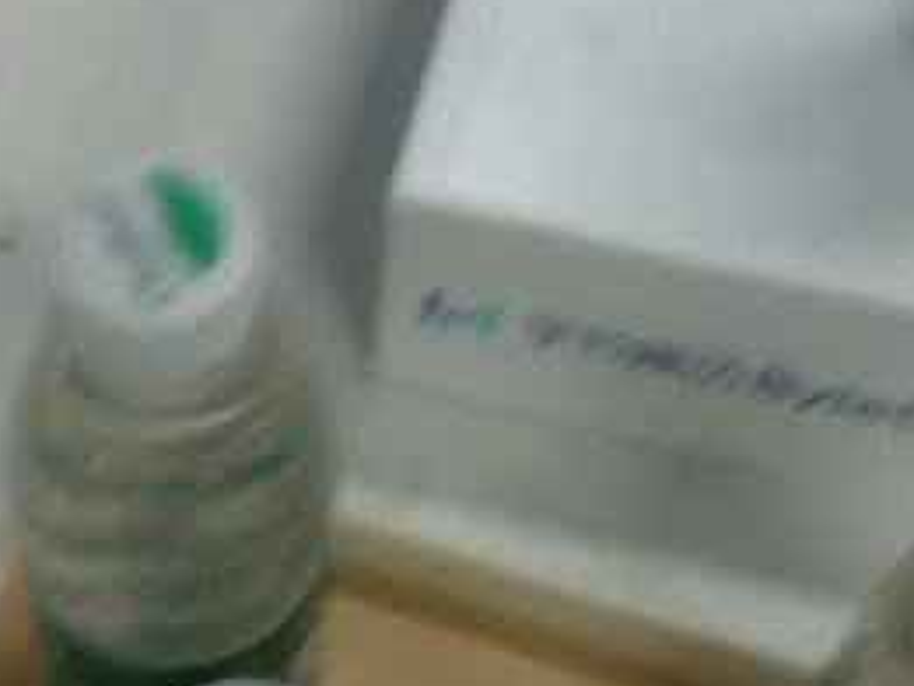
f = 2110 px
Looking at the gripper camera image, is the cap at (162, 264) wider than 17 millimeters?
Yes
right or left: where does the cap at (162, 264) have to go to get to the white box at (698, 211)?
right
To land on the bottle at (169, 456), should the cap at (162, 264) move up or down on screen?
down
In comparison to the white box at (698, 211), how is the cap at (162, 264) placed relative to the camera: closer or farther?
closer
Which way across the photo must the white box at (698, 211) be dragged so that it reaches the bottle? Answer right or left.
left
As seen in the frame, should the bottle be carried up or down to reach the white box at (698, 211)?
up
